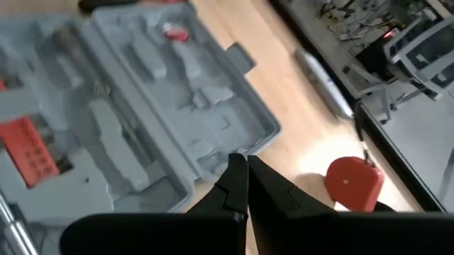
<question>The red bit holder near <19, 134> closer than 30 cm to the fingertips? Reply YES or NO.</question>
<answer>YES</answer>
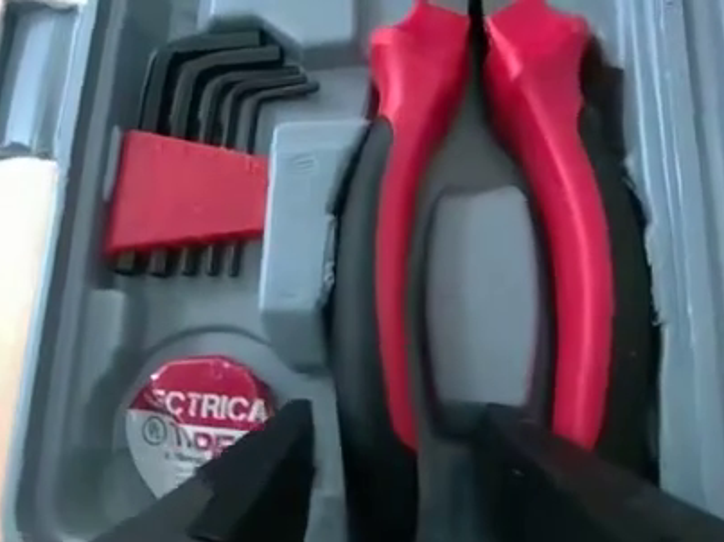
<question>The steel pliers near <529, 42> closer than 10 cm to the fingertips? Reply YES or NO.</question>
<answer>YES</answer>
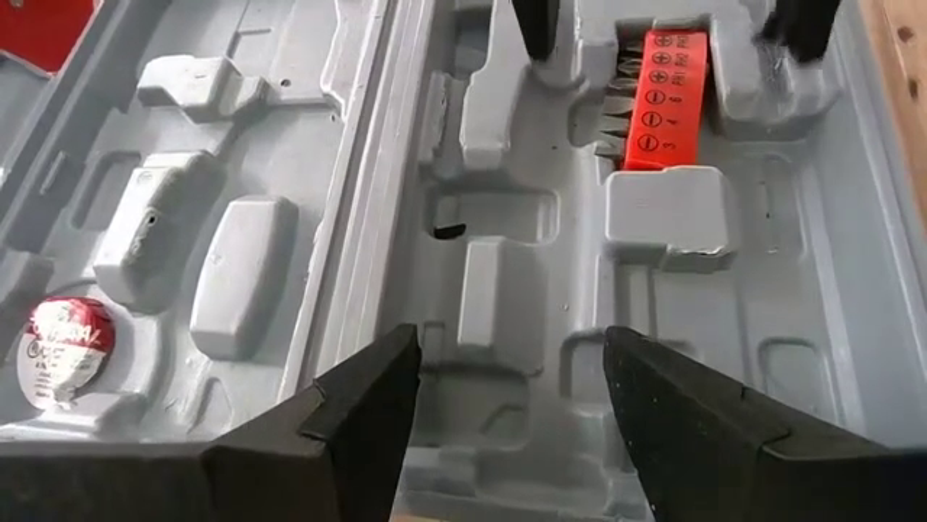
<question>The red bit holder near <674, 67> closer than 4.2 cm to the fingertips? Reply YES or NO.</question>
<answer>NO</answer>
